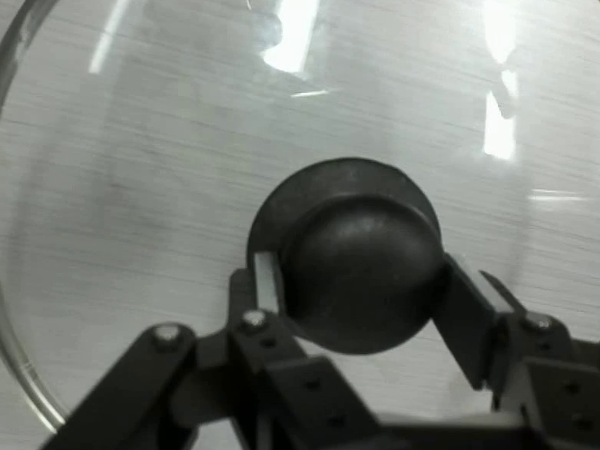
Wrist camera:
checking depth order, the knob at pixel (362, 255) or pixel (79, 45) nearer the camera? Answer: the knob at pixel (362, 255)
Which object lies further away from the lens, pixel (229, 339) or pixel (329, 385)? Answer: pixel (229, 339)
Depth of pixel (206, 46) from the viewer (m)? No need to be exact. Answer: ~0.24 meters
